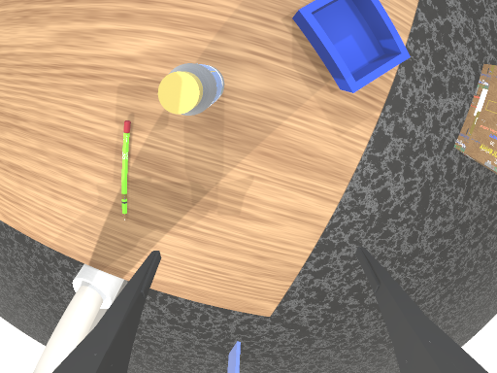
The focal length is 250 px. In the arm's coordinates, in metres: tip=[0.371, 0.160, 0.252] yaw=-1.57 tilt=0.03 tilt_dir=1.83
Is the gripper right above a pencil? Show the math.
Pencil: pixel (124, 166)
Going straight down, the gripper lands at: (256, 148)
Error right in the image ~ -0.160 m
Error up in the image ~ -0.017 m
Image right, in the arm's axes = (cos(yaw), sin(yaw)) = (cos(-1.57), sin(-1.57)) = (0.001, -1.000)
Image up, in the arm's axes = (-sin(yaw), cos(yaw)) = (1.000, 0.001)
Move = error right * image right + error up * image up = -0.160 * (0.001, -1.000) + (-0.017) * (1.000, 0.001) = (-0.017, 0.160) m
New position = tip + move = (0.371, 0.160) + (-0.017, 0.160) = (0.354, 0.320) m
Distance to move = sqrt((-0.017)**2 + 0.160**2) = 0.161 m
Lined up (within 0.02 m)? 0.161 >= 0.02, so no
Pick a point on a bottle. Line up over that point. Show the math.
Bottle: pixel (190, 89)
Going straight down, the gripper lands at: (256, 148)
Error right in the image ~ -0.046 m
Error up in the image ~ 0.072 m
Image right, in the arm's axes = (cos(yaw), sin(yaw)) = (cos(-1.57), sin(-1.57)) = (0.001, -1.000)
Image up, in the arm's axes = (-sin(yaw), cos(yaw)) = (1.000, 0.001)
Move = error right * image right + error up * image up = -0.046 * (0.001, -1.000) + 0.072 * (1.000, 0.001) = (0.072, 0.046) m
New position = tip + move = (0.371, 0.160) + (0.072, 0.046) = (0.443, 0.206) m
Distance to move = sqrt(0.072**2 + 0.046**2) = 0.085 m
Already lined up (within 0.02 m)? 0.085 >= 0.02, so no
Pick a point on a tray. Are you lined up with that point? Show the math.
Tray: pixel (352, 39)
Going straight down, the gripper lands at: (256, 148)
Error right in the image ~ 0.100 m
Error up in the image ~ 0.124 m
Image right, in the arm's axes = (cos(yaw), sin(yaw)) = (cos(-1.57), sin(-1.57)) = (0.001, -1.000)
Image up, in the arm's axes = (-sin(yaw), cos(yaw)) = (1.000, 0.001)
Move = error right * image right + error up * image up = 0.100 * (0.001, -1.000) + 0.124 * (1.000, 0.001) = (0.124, -0.100) m
New position = tip + move = (0.371, 0.160) + (0.124, -0.100) = (0.495, 0.060) m
Distance to move = sqrt(0.124**2 + (-0.100)**2) = 0.159 m
Lined up (within 0.02 m)? 0.159 >= 0.02, so no
